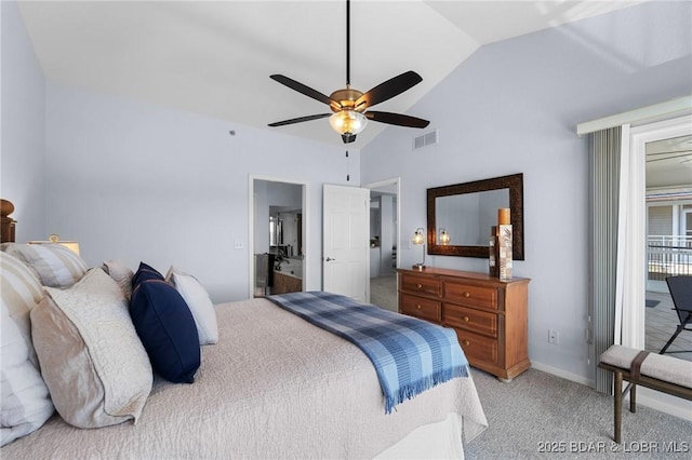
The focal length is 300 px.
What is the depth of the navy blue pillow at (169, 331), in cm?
110.2
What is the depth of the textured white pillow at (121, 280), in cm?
170.6
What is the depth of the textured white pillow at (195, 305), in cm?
149.9
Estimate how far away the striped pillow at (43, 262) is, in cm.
128.8
